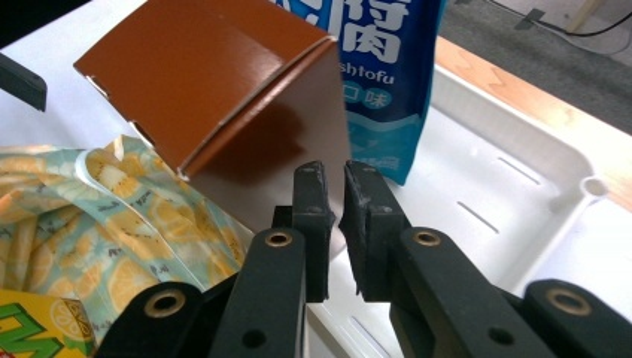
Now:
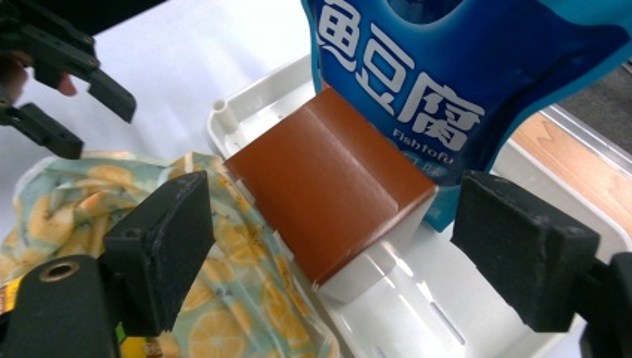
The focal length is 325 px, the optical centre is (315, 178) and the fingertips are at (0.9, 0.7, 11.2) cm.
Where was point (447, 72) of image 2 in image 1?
out of view
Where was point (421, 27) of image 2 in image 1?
out of view
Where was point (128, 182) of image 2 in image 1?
[41, 170]
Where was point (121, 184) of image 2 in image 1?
[36, 176]
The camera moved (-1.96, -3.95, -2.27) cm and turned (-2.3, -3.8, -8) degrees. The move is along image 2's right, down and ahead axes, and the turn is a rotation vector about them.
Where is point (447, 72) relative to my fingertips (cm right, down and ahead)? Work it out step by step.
Match in image 1: out of view, so can't triangulate
Depth ≈ 14.3 cm
Right of the camera = (x − centre x) × depth ÷ focal length = (447 − 315) × 14.3 ÷ 325 = 5.8 cm
Down from the camera = (y − centre y) × depth ÷ focal length = (72 − 178) × 14.3 ÷ 325 = -4.7 cm
Offset = (right, down, depth) − fingertips = (5.8, -4.7, 14.3) − (0.9, 0.7, 11.2) = (4.9, -5.4, 3.1) cm
If I closed now, would that point be between the fingertips? no
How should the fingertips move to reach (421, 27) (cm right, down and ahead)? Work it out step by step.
Match in image 1: out of view, so can't triangulate
Depth ≈ 14.6 cm
Right of the camera = (x − centre x) × depth ÷ focal length = (421 − 315) × 14.6 ÷ 325 = 4.8 cm
Down from the camera = (y − centre y) × depth ÷ focal length = (27 − 178) × 14.6 ÷ 325 = -6.8 cm
Offset = (right, down, depth) − fingertips = (4.8, -6.8, 14.6) − (0.9, 0.7, 11.2) = (3.9, -7.5, 3.4) cm
If I closed now, would that point be between the fingertips? no
